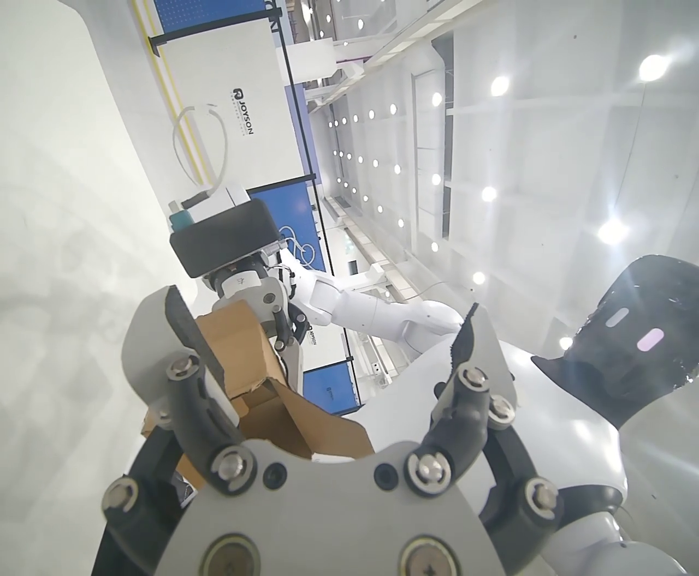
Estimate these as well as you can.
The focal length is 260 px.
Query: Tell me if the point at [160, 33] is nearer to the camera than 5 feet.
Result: no
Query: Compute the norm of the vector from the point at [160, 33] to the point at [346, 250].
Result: 18.2 feet
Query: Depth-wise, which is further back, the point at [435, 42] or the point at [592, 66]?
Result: the point at [435, 42]
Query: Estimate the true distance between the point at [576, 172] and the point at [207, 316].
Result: 14.6 feet
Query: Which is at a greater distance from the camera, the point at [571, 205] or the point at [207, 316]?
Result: the point at [571, 205]
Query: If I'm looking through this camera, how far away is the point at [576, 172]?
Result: 9.9 feet
